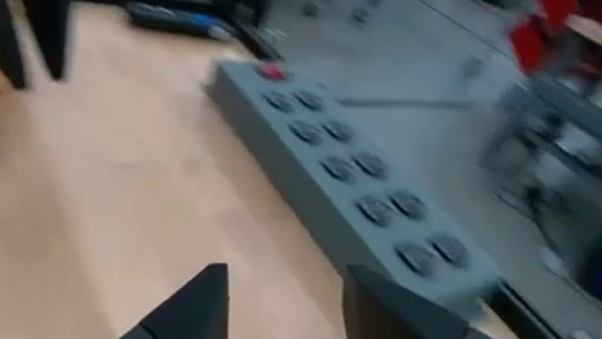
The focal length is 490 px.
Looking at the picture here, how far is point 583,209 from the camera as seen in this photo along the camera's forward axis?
2.689m

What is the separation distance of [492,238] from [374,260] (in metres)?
1.939

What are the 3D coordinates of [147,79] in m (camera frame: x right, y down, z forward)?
(-0.159, -0.092, 0.488)

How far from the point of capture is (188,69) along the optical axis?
21.18 inches

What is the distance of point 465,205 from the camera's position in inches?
88.80

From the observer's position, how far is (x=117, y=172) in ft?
1.195

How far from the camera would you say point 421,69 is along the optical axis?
355.9 centimetres

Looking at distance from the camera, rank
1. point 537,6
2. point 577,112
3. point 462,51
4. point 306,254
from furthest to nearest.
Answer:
point 462,51
point 537,6
point 577,112
point 306,254

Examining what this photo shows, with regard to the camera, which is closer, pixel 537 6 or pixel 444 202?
pixel 444 202

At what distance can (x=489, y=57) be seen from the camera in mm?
4255

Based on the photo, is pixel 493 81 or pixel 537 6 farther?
pixel 493 81

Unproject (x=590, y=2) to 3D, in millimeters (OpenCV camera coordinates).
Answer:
(1769, -1026, 3278)

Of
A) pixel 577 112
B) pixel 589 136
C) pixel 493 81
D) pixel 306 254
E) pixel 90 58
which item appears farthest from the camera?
pixel 493 81

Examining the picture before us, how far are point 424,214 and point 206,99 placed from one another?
0.246m

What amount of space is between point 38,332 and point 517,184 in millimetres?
2710

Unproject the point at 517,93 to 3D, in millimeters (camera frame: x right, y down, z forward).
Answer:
(1513, -532, 3666)

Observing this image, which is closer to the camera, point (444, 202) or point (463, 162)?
point (444, 202)

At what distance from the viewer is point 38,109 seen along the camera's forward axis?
0.384 meters

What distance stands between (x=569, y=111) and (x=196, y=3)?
2277mm

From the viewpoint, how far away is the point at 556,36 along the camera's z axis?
3434 mm

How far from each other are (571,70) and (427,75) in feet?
3.165

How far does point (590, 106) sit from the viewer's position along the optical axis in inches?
94.66

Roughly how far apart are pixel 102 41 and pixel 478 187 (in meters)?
2.221
